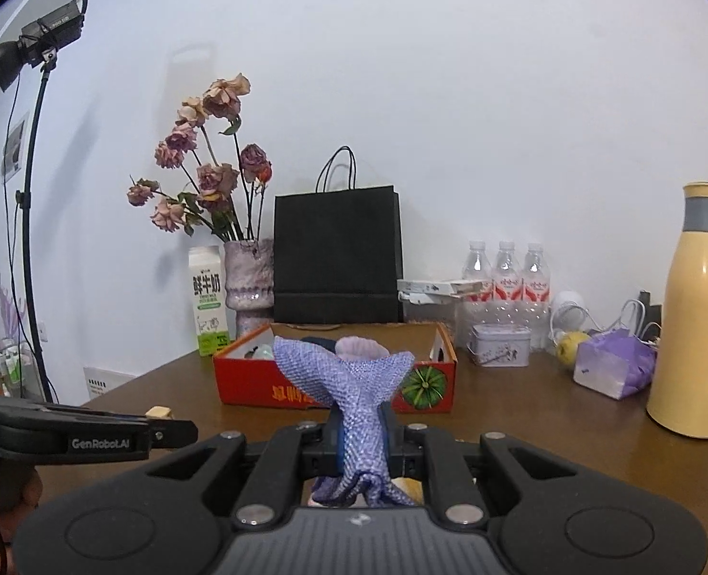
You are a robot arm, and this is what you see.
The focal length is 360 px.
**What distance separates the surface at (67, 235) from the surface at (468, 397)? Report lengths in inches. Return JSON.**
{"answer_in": 57.5}

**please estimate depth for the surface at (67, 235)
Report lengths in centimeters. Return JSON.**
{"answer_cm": 104.8}

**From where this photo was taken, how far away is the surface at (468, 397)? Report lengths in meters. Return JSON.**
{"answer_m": 0.469}

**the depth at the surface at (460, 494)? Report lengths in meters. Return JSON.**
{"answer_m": 0.058}

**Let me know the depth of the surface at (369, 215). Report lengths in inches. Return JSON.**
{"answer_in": 25.6}

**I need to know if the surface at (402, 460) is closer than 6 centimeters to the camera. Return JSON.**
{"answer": false}

